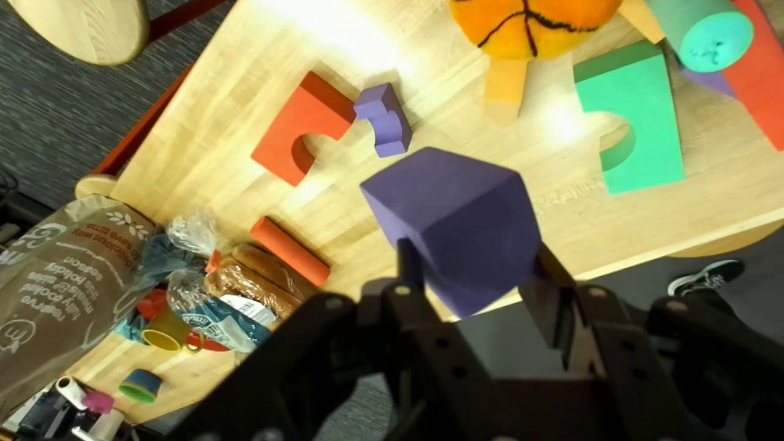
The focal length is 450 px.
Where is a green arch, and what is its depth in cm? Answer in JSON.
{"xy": [655, 122], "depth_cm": 43.4}
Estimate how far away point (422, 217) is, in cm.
15.1
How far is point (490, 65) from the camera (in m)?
0.436
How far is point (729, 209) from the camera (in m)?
0.528
